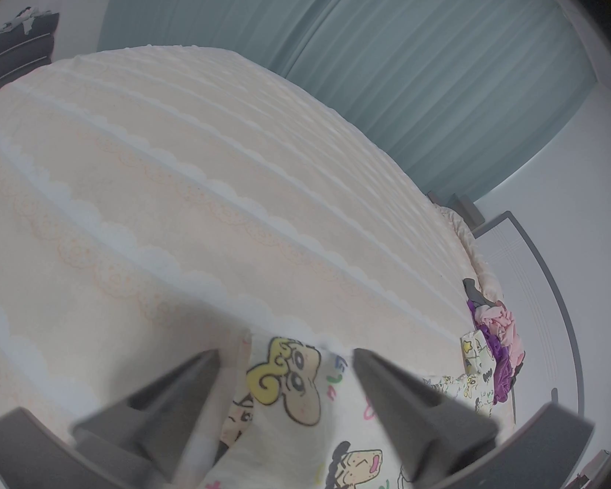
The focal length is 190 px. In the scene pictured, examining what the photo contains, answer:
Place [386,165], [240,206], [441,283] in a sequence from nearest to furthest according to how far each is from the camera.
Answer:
1. [240,206]
2. [441,283]
3. [386,165]

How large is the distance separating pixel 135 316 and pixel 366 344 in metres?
0.157

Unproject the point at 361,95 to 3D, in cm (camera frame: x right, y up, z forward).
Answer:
(35.1, 89.2, 97.2)

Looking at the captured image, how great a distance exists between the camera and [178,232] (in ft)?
0.328

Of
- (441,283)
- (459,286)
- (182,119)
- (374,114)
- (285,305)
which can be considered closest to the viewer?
(285,305)

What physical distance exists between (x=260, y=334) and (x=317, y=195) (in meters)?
0.168

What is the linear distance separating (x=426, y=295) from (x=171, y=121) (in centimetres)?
40.4

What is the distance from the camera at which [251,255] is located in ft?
0.403

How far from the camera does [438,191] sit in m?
1.385

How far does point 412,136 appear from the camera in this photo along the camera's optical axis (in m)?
1.101

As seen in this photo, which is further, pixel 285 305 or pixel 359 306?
pixel 359 306

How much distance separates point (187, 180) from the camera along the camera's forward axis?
4.90 inches

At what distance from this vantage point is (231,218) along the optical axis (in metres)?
0.130

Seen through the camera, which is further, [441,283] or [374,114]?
[374,114]

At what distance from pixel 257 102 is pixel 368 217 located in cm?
29.4

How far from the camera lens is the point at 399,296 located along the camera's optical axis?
0.213 m

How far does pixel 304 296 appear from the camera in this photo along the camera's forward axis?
0.428 feet

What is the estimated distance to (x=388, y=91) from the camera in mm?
934

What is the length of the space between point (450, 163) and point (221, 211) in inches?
64.66

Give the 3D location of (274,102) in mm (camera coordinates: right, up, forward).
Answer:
(-61, 318, 369)

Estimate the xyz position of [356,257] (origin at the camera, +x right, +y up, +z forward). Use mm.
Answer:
(53, -13, 198)

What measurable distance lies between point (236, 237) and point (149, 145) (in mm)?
115

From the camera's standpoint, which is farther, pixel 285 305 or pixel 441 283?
pixel 441 283
